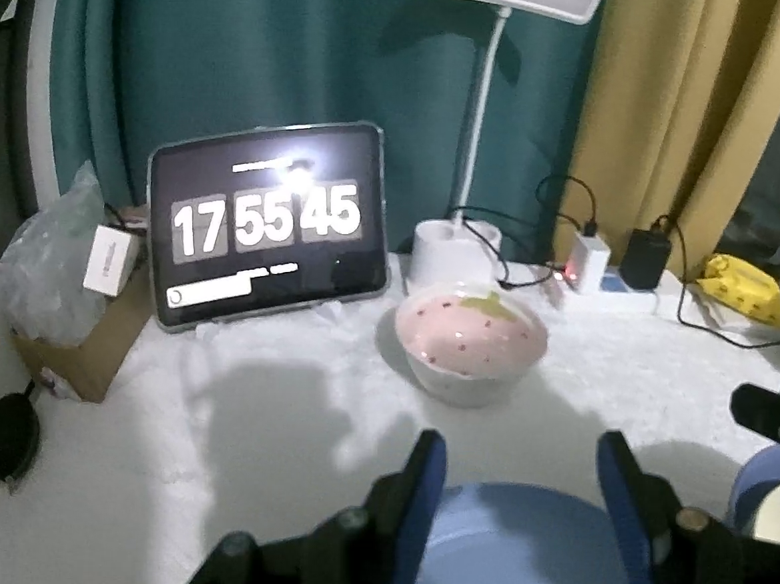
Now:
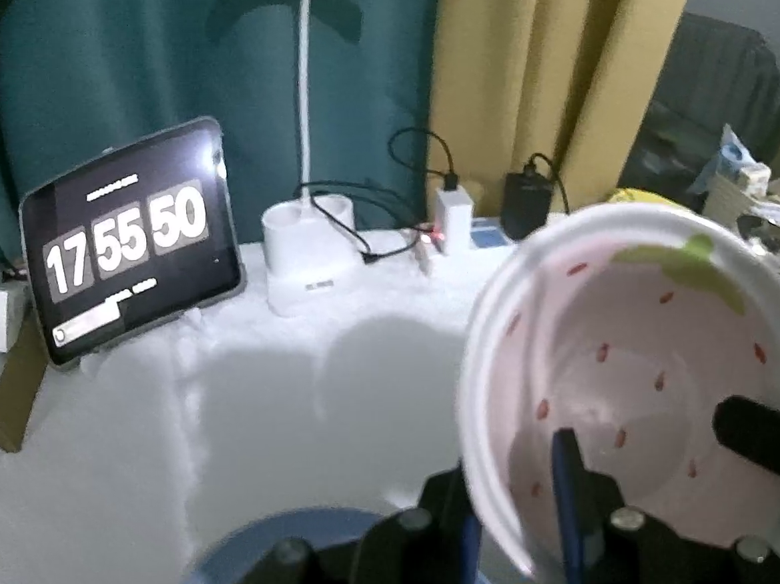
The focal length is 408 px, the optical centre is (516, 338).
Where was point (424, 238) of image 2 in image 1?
[557, 275]
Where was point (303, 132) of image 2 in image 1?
[469, 159]
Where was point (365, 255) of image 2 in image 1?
[501, 282]
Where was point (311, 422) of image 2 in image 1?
[466, 422]
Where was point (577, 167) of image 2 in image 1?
[687, 230]
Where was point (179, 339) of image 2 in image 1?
[314, 327]
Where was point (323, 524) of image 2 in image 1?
[502, 509]
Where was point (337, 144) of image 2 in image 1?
[485, 176]
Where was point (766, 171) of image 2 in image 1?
out of view
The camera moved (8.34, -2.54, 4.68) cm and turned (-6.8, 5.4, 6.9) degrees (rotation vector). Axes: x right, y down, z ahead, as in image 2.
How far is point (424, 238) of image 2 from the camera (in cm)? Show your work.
Match in image 1: (557, 275)
Lens distortion: small
With the camera's turn undone = (557, 275) rotated by (6.8, -5.4, -6.9) degrees = (508, 222)
Disparity in x = 508 - 424 = 84 px
Pixels from centre = 508 - 516 = -8 px
Depth = (focal length · move right - pixels from centre · move ahead) / disparity = (408 · 8.34 - (-8) · 4.68) / 84 = (3402.72 - (-37.44)) / 84 = 3440.16 / 84 = 41.0 cm
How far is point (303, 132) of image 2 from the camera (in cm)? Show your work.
Match in image 1: (469, 159)
Lens distortion: too large to triangulate
Depth by eye ≈ 28.4 cm
